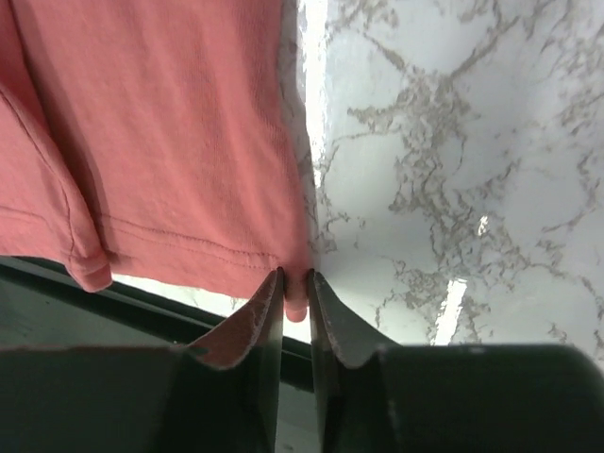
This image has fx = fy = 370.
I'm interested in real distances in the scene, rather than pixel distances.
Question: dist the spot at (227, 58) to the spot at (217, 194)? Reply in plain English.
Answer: Straight line: 0.051 m.

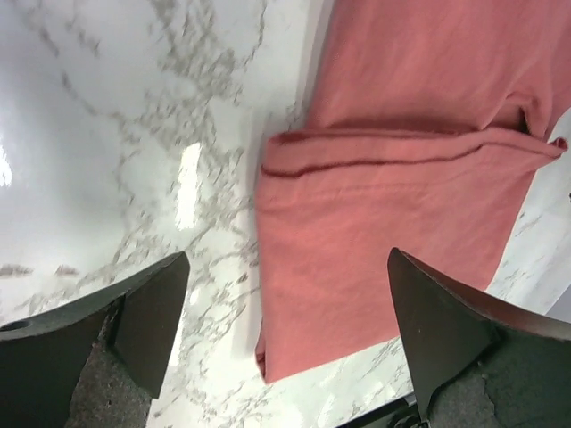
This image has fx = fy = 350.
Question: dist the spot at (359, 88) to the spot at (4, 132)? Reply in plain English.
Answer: Straight line: 0.140 m.

